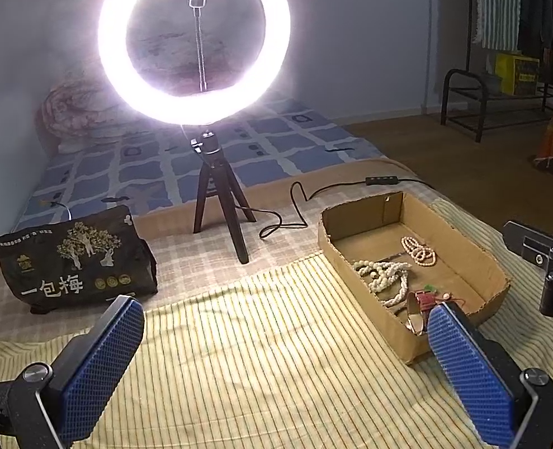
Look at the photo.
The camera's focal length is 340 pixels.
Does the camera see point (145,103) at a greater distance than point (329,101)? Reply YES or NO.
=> NO
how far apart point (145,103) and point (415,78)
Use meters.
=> 2.108m
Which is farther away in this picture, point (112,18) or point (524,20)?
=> point (524,20)
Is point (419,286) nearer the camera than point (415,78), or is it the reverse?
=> point (419,286)
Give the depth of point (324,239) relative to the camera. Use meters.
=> 0.489m
